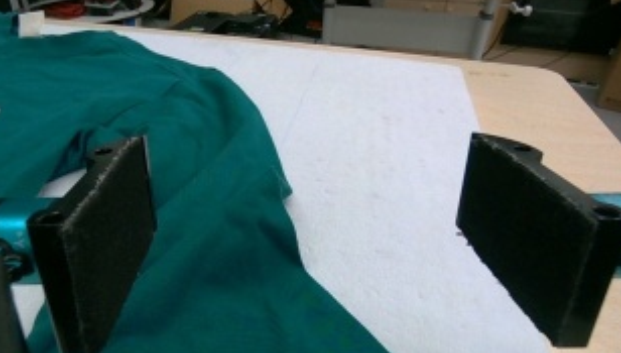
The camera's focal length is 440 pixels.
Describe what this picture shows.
A robot gripper's two black fingers are held open above a table where a green garment lies partly on a white cloth-like sheet, with a cluttered room behind.
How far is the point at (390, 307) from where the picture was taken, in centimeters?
around 16.8 centimetres
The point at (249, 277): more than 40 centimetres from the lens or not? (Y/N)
N
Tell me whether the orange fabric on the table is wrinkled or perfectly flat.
It's green, not orange, and it's wrinkled.
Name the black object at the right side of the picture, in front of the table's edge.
It is one of the gripper's fingers.
